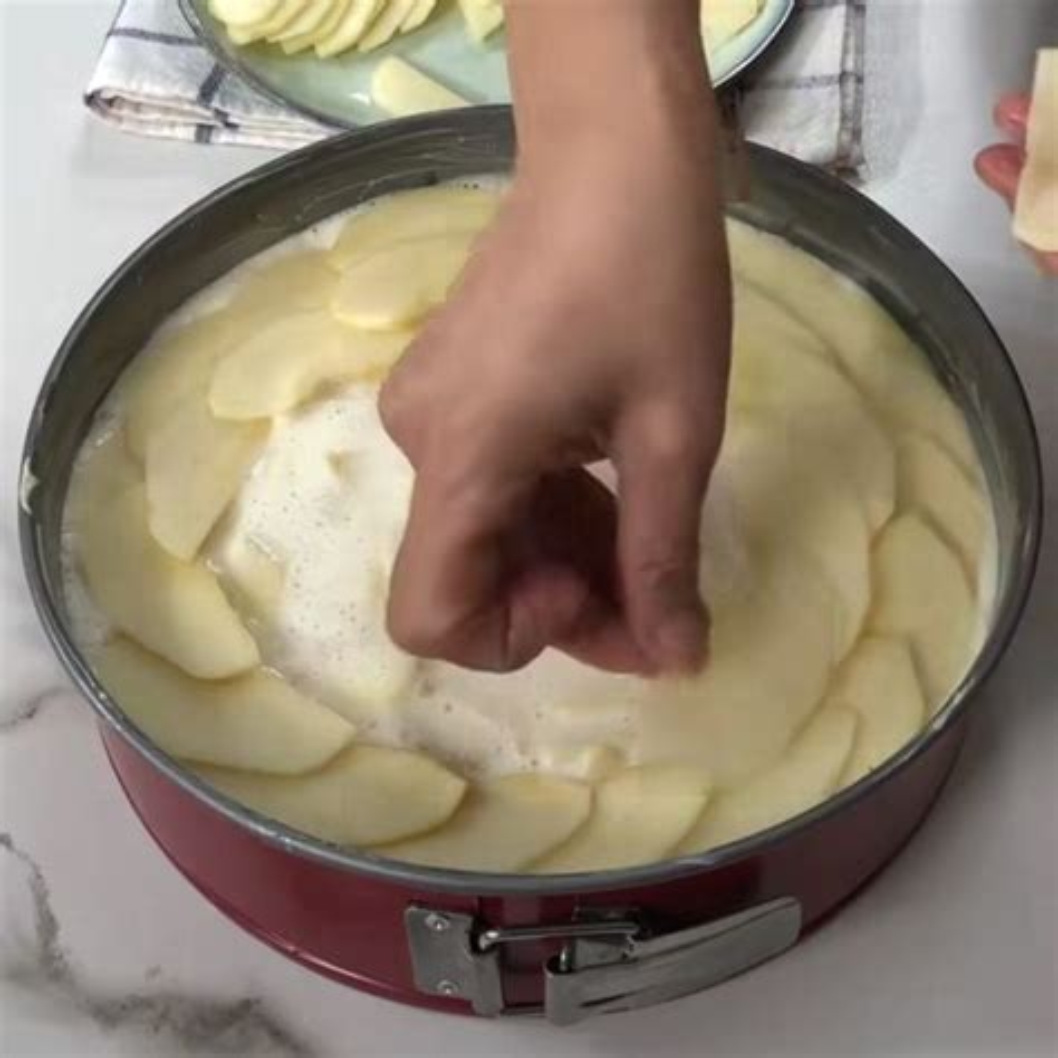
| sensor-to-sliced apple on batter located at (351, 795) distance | 0.651 m |
